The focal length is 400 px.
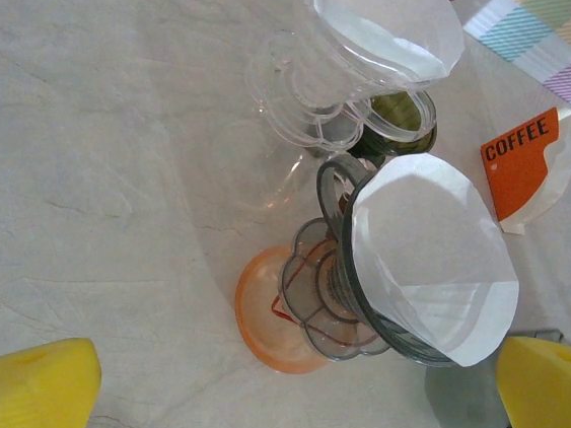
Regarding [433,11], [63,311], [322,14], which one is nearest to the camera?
[322,14]

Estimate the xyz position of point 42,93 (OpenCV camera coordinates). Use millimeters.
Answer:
(-185, -92, 303)

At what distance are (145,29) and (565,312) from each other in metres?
0.613

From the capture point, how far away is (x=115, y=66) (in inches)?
13.33

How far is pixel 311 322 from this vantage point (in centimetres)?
24.4

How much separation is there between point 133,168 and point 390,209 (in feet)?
0.674

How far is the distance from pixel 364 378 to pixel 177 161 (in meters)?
0.249

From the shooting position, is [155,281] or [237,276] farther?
[237,276]

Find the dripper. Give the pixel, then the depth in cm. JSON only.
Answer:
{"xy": [343, 233], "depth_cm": 18.4}

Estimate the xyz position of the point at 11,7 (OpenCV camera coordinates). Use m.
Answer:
(-0.216, -0.163, 0.314)

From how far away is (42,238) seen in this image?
0.272 m

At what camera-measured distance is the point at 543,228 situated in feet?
1.866

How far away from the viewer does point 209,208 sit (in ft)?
1.102

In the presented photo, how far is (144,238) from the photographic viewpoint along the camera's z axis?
304 millimetres

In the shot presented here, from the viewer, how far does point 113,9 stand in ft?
1.167

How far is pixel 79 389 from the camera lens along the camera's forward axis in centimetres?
8.7

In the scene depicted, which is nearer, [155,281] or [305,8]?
[305,8]

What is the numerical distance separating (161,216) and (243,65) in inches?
7.37
